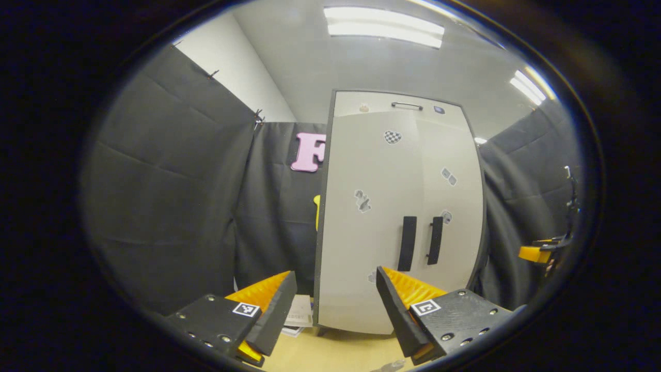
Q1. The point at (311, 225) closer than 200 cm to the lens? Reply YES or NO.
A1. YES.

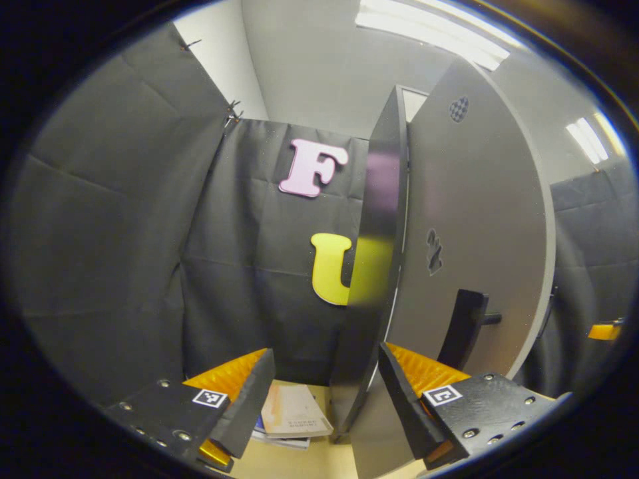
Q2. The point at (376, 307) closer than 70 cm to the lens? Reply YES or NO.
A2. YES.

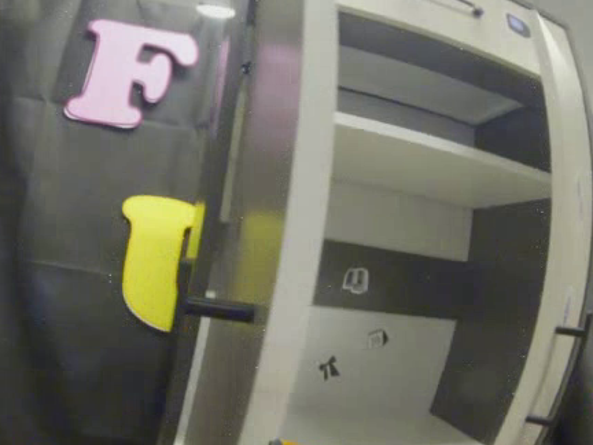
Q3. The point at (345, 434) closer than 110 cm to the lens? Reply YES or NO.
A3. YES.

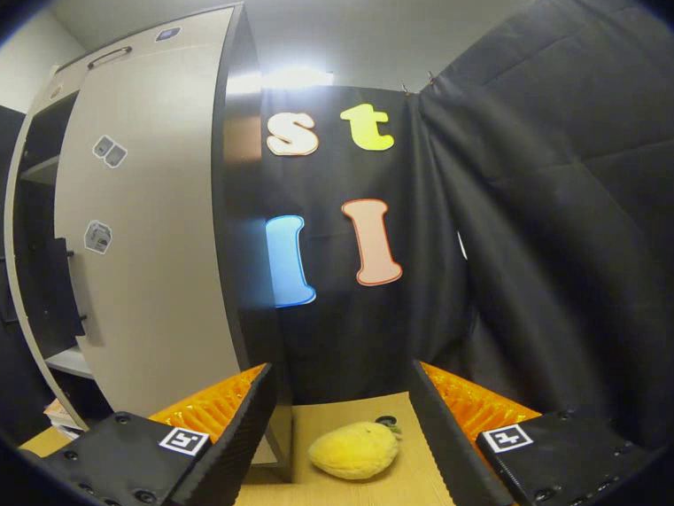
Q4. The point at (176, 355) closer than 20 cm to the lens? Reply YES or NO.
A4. NO.

